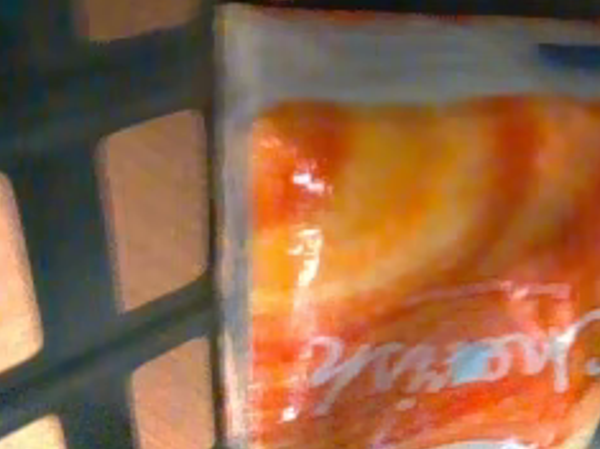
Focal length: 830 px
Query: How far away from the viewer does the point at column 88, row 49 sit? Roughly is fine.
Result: About 0.09 m
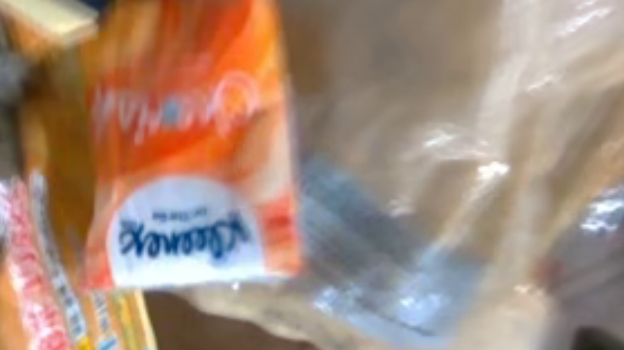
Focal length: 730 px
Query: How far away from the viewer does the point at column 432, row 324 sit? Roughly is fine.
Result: About 0.21 m
